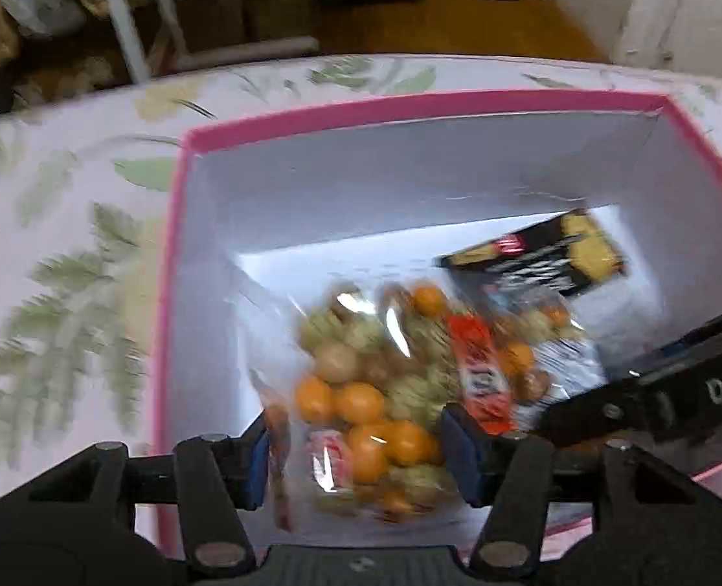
Which is the more faraway one, the spot at pixel (x=458, y=235) or the spot at pixel (x=587, y=72)? Return JSON.
=> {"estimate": "spot at pixel (x=587, y=72)"}
What distance separates the spot at pixel (x=403, y=483) from the camera in cm? Round it. Return JSON.
=> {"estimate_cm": 15}
How far does the camera sit from the spot at pixel (x=158, y=415) in cm? Round it. Return JSON.
=> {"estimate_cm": 15}
nearer the camera? the spot at pixel (x=290, y=90) or the spot at pixel (x=216, y=27)
Return JSON.
=> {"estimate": "spot at pixel (x=290, y=90)"}
Camera distance of the spot at pixel (x=523, y=145) in cm? Round it. Return JSON.
=> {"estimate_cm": 26}
Please compute the straight-line distance between the spot at pixel (x=216, y=27) and the spot at pixel (x=403, y=483). Use cm. Round it. Return JSON.
=> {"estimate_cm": 137}
